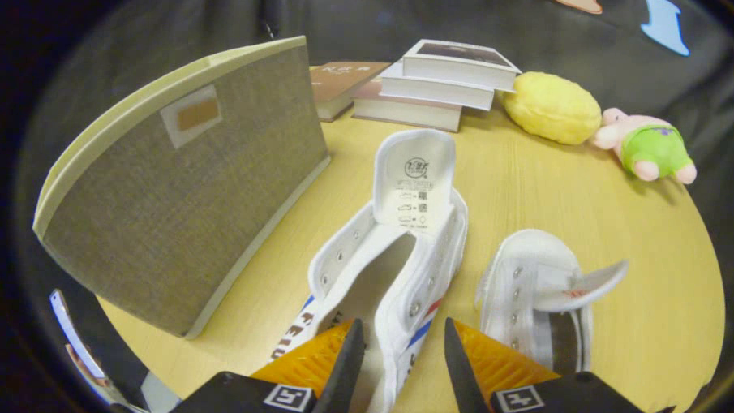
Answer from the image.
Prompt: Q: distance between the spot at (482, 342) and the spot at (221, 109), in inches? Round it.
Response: 9 in

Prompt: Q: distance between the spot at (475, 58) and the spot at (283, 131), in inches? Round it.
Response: 12 in

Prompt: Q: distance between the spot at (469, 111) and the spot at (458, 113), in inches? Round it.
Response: 4 in

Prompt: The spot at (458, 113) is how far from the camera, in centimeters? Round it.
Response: 33 cm

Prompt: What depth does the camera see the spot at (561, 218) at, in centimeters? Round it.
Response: 23 cm

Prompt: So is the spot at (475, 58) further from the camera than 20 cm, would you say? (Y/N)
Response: Y

